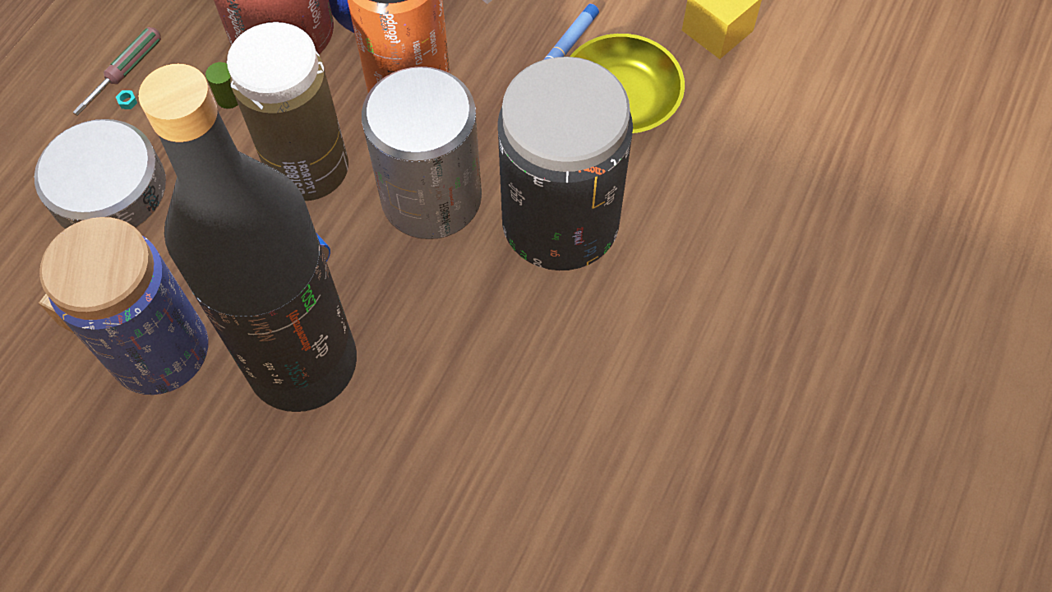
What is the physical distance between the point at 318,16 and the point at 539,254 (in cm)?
25.7

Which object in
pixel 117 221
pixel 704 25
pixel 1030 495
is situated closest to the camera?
pixel 117 221

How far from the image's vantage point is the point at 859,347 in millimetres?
756

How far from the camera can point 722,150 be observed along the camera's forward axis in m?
0.828

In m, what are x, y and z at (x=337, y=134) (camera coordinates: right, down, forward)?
(-0.132, -0.113, 0.771)

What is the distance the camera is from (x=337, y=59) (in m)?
0.867

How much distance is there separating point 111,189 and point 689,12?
450 mm

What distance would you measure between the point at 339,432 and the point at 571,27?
0.367 meters

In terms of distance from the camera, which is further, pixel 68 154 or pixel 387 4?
pixel 68 154

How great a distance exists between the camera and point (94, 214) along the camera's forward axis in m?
0.766

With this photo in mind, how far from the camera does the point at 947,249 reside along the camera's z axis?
0.789 metres

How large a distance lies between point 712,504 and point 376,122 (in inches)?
12.86

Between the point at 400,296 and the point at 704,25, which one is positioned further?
the point at 704,25

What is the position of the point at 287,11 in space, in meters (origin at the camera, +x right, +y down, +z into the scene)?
(-0.174, -0.207, 0.801)

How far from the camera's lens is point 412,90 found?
0.718m

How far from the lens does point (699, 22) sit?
85.3 cm

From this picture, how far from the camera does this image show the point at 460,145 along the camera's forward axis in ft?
2.316

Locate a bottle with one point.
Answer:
[248, 251]
